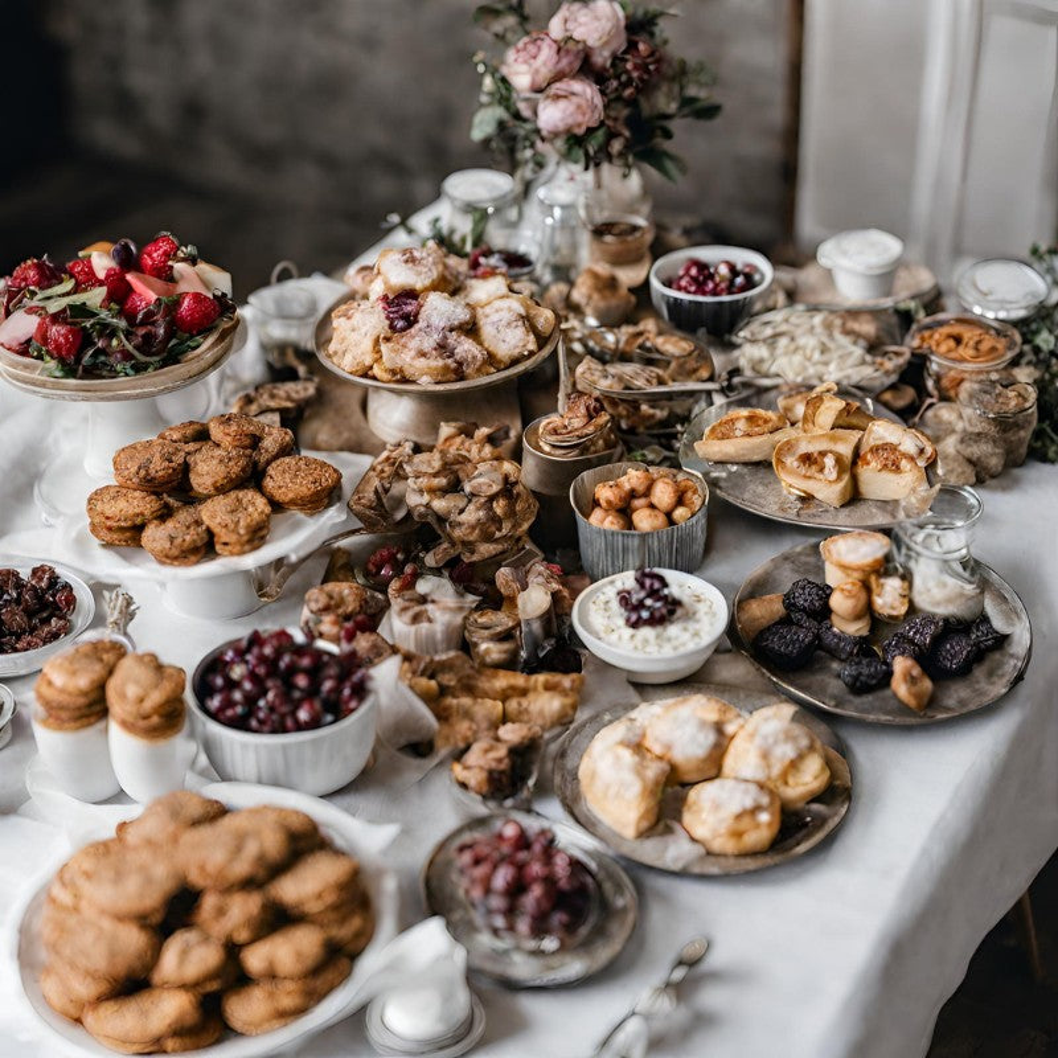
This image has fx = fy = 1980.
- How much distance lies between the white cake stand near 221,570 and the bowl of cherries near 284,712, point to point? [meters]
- 0.20 metres
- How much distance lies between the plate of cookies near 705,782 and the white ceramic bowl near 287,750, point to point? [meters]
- 0.31 metres
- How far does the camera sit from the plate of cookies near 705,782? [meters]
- 1.47 metres
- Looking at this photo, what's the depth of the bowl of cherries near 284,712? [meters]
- 1.45 metres
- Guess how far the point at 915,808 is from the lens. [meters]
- 1.50 metres
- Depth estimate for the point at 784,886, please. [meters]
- 1.44 metres
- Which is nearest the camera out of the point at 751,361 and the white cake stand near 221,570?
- The white cake stand near 221,570
